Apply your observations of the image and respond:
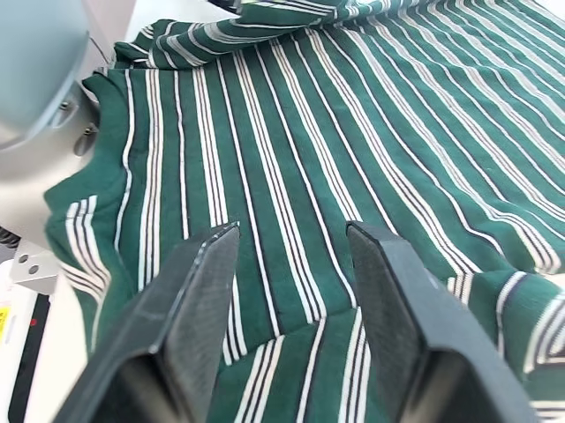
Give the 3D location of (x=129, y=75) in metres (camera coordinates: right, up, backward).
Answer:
(-0.136, 0.130, -0.236)

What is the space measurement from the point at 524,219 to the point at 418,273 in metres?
0.138

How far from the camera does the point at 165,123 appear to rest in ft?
0.691

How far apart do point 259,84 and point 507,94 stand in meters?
0.211

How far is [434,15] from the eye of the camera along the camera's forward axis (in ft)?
0.983

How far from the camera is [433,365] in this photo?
0.178 ft

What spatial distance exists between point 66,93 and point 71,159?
4.5 centimetres

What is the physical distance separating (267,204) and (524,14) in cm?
39.4

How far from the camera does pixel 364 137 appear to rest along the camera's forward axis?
20.2cm

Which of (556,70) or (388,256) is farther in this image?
(556,70)

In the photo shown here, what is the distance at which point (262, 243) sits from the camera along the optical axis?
156 millimetres

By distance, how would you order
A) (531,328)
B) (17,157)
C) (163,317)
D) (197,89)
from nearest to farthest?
(163,317), (531,328), (17,157), (197,89)

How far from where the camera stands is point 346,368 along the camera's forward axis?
0.386 feet

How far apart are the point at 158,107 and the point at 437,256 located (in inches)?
9.05

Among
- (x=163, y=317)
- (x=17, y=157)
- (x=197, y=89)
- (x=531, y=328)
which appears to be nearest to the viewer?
(x=163, y=317)

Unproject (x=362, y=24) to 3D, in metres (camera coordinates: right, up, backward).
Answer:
(0.084, 0.213, -0.287)

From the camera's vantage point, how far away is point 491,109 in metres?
0.215

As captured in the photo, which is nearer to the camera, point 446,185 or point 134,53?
point 446,185

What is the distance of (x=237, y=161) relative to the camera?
19.1 cm

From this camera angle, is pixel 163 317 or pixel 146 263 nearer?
pixel 163 317

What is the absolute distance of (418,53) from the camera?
0.263m

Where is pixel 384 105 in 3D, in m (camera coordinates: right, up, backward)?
(0.083, 0.098, -0.222)

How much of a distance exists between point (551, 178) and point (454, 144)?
6.3 cm
